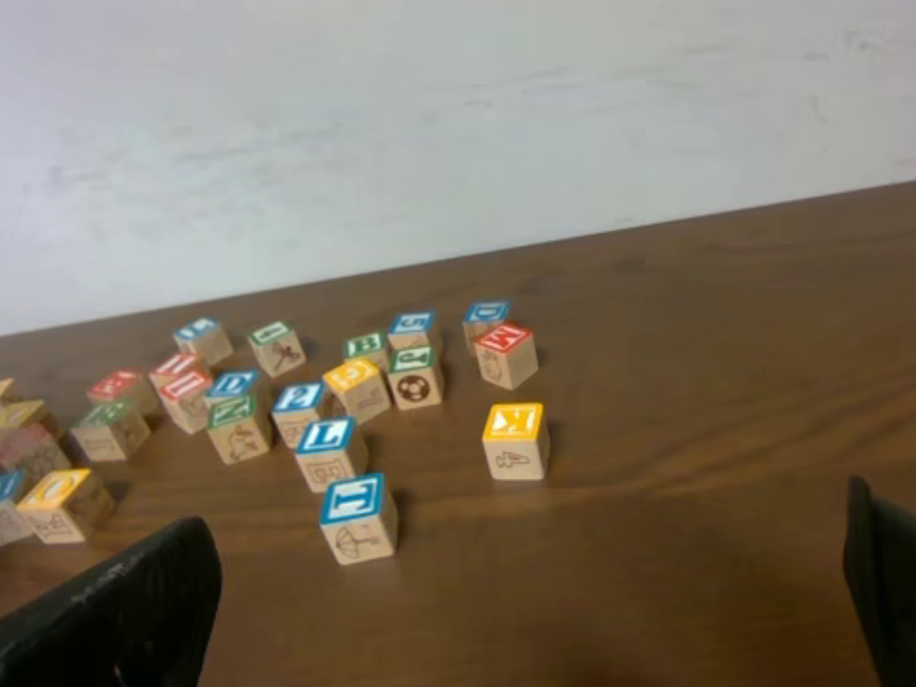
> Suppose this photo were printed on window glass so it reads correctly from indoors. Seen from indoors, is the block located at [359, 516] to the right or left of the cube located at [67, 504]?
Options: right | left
right
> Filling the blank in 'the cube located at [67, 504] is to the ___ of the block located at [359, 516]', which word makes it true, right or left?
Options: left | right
left
